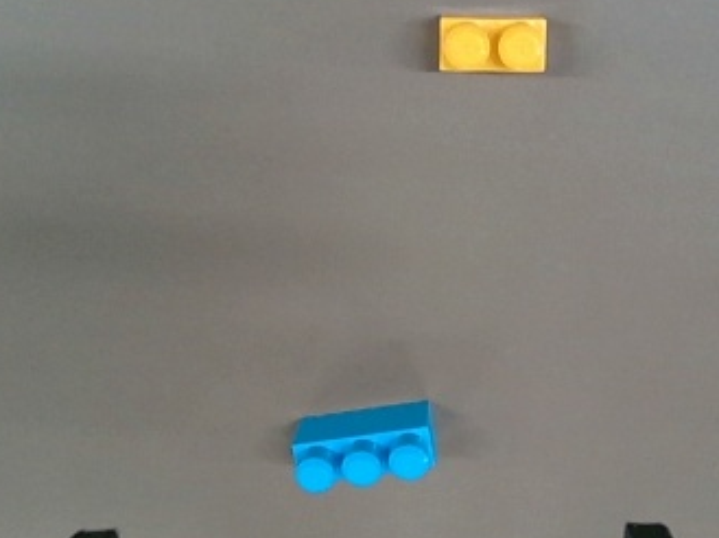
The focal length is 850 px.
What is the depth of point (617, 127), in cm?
54.8
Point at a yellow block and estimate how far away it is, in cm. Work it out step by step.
Pixel: (475, 47)
Edges: (440, 43), (545, 43)
Size in the image = 545 - 440 = 105 px
Physical size ≈ 6.0 cm
Distance from the camera = focal length × physical size / size in the image = 850 × 6.0 / 105 = 48.6 cm
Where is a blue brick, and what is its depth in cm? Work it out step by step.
Pixel: (363, 442)
Edges: (293, 457), (434, 438)
Size in the image = √((434 - 293)² + (457 - 438)²) = 142 px
Physical size ≈ 9.8 cm
Distance from the camera = focal length × physical size / size in the image = 850 × 9.8 / 142 = 58.7 cm
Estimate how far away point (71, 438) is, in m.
0.62
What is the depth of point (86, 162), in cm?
55.6
